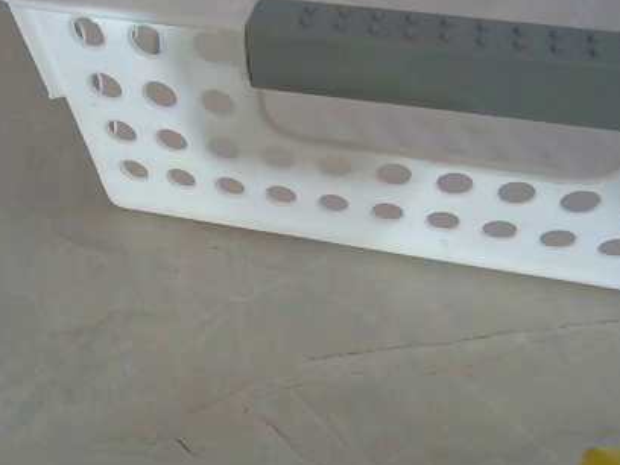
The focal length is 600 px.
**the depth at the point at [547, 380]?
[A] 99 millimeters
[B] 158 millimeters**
B

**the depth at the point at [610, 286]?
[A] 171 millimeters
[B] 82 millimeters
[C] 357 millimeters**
A

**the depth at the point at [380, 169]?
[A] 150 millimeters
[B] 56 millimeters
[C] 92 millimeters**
A

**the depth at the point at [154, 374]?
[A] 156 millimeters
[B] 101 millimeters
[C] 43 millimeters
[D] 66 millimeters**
A

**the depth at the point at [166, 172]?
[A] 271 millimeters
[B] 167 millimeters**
B

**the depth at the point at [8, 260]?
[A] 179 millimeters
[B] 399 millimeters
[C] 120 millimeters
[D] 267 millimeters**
A

